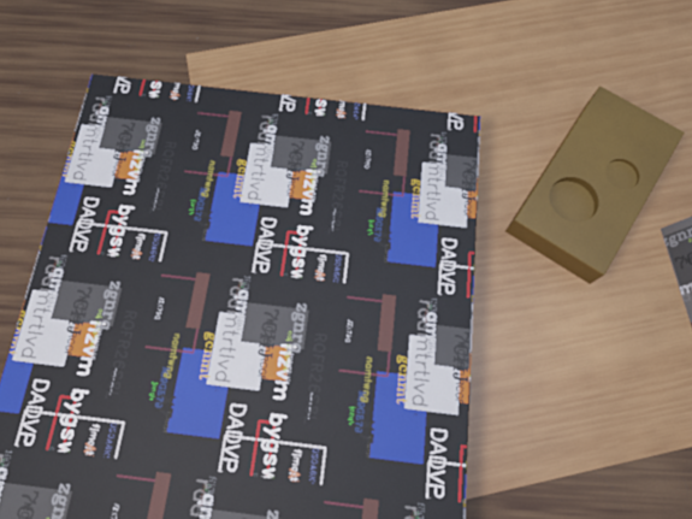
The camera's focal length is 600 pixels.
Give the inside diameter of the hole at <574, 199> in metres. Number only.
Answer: 0.03
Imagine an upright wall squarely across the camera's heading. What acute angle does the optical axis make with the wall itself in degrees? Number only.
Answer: 17
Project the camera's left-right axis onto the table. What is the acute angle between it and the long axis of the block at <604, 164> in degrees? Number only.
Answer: 55
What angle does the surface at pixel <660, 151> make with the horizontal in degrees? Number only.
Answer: 0
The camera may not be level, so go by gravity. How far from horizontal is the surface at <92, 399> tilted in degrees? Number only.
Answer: 0
